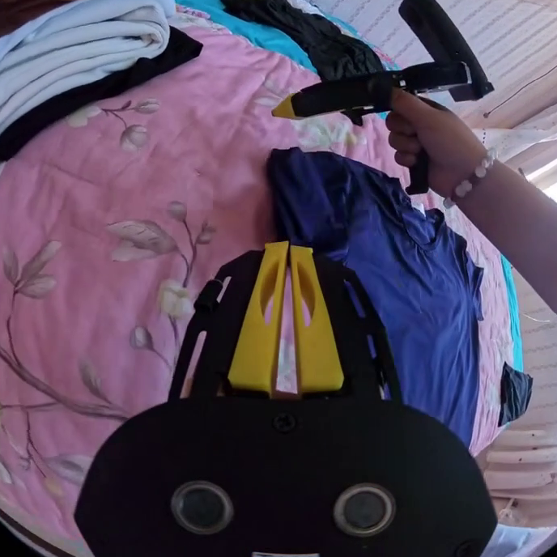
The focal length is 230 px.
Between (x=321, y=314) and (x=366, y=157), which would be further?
(x=366, y=157)

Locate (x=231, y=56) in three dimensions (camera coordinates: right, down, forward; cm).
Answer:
(-9.4, -38.8, 27.5)

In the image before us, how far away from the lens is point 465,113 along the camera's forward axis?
3.795ft

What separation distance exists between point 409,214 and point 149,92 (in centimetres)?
47.1

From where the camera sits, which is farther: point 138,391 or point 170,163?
point 170,163

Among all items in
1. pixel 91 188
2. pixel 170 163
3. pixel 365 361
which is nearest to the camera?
pixel 365 361

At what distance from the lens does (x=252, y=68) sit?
293 mm

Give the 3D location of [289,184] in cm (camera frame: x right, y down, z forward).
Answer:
(1.1, -10.3, 23.6)

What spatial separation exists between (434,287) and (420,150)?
1.027ft

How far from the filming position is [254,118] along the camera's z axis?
265 millimetres

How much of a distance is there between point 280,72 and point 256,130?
214 mm

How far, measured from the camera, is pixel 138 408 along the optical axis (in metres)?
0.146

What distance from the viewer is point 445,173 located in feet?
0.520

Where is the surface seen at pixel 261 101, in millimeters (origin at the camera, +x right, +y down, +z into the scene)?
(-31, -266, 279)

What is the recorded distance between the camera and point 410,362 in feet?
1.007

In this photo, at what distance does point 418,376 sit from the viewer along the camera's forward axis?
0.310 metres

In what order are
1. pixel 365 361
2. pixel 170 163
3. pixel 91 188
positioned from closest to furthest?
pixel 365 361 < pixel 91 188 < pixel 170 163

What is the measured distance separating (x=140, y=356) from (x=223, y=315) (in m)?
0.123

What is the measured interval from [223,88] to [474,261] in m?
0.777

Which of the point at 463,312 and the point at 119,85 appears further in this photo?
the point at 463,312

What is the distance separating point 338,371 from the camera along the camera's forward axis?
6.7 centimetres

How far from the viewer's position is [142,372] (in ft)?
0.505

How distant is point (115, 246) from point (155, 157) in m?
0.101
